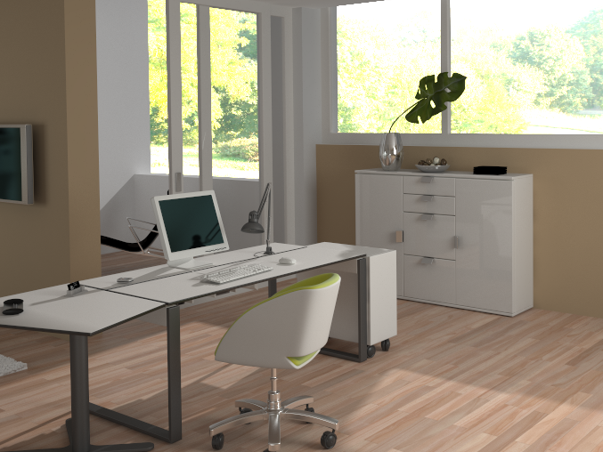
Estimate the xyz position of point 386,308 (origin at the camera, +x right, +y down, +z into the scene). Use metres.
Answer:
(0.56, 0.54, 5.22)

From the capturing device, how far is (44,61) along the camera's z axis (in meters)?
5.68

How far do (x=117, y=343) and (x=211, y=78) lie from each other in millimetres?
2359

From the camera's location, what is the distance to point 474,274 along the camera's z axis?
6.26 meters

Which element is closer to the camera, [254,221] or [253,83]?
[254,221]

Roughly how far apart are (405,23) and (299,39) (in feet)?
3.51

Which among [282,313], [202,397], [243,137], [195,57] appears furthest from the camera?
[243,137]

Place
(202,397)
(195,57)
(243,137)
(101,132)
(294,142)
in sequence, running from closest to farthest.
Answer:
(202,397) → (195,57) → (243,137) → (294,142) → (101,132)

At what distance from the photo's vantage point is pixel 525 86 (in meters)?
6.27

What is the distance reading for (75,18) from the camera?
5.52 m

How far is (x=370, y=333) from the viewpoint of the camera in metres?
5.12

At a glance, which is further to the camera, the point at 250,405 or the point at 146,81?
the point at 146,81

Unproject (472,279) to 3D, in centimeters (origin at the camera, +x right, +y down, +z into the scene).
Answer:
(137, 43, 628)

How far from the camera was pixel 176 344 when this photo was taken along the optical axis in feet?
12.9

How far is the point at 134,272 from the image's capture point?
15.1 ft

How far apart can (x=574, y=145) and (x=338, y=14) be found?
2675mm

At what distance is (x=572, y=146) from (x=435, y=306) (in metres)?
1.71

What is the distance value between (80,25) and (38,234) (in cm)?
156

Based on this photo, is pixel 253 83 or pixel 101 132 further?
pixel 101 132

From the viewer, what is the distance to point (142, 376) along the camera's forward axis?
16.3 ft

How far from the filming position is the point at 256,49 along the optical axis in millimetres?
7073

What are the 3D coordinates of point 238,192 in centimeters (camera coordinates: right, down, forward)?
(-56, -30, 706)

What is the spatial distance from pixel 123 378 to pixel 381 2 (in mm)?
4098
